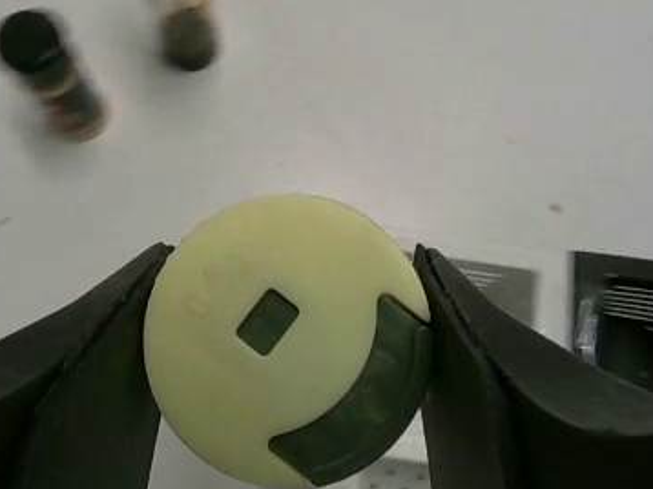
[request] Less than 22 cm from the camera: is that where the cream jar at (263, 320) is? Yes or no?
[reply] Yes
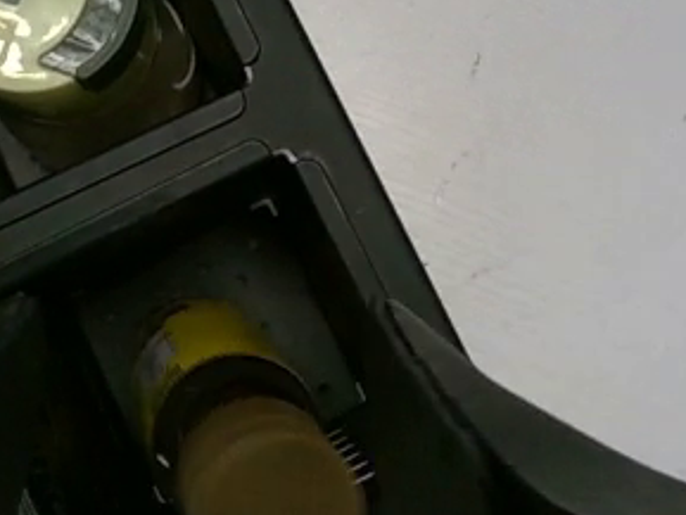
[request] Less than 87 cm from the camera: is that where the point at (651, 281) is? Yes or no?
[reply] Yes
